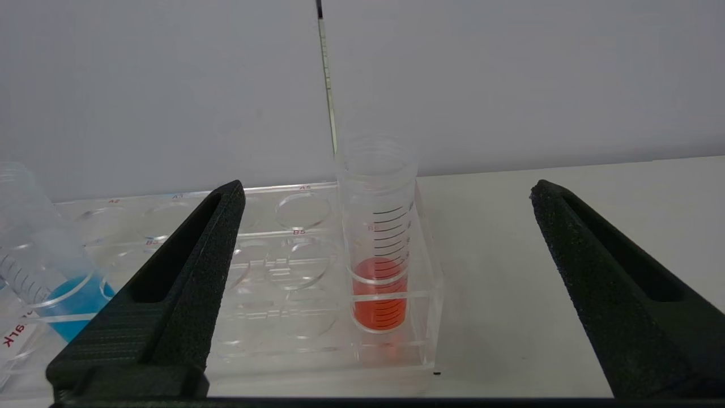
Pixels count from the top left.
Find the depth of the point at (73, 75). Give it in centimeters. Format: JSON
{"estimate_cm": 26.9}
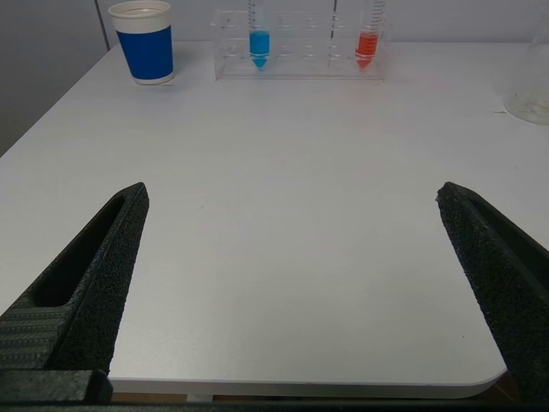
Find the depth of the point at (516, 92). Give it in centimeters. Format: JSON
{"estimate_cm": 46.6}
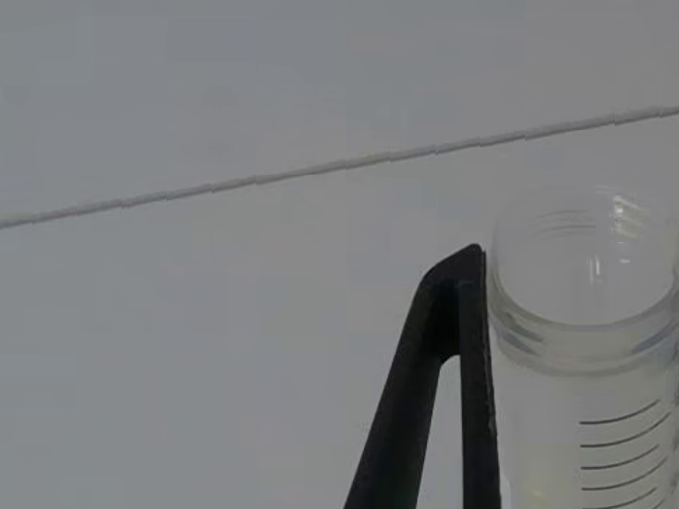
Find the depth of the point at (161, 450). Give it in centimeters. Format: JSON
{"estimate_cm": 39.6}
